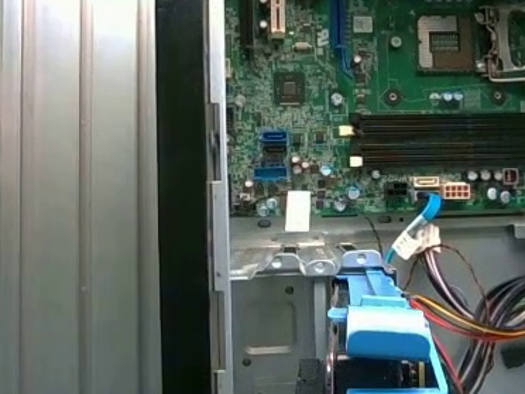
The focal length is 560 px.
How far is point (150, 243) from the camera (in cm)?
39.6
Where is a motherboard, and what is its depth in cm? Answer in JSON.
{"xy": [402, 34], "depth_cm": 39.7}
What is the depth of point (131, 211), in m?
0.396
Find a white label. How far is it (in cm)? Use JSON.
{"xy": [299, 198], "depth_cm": 32.8}
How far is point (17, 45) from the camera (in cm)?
39.3
